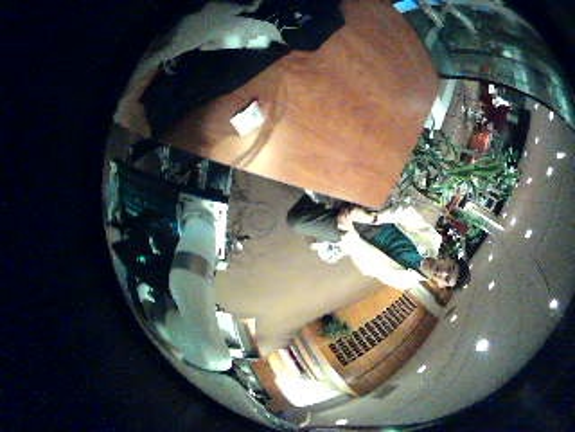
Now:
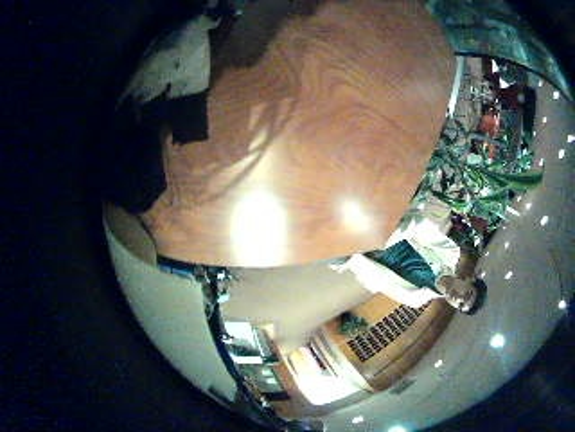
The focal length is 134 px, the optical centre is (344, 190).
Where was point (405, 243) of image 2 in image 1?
[393, 227]
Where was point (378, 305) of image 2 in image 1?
[361, 309]
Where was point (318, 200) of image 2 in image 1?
[351, 150]
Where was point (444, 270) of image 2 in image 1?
[428, 253]
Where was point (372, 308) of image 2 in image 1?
[355, 313]
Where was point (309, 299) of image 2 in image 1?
[295, 294]
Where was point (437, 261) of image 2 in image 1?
[422, 244]
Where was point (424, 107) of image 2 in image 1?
[411, 112]
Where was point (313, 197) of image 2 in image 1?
[349, 146]
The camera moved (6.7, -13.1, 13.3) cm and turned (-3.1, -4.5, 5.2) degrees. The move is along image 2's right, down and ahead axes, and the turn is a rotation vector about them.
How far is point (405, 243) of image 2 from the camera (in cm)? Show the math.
In image 1: (393, 227)
Lens distortion: too large to triangulate
Depth ≈ 67.4 cm
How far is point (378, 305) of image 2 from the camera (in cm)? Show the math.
In image 1: (361, 309)
Lens distortion: too large to triangulate
Depth ≈ 360.5 cm
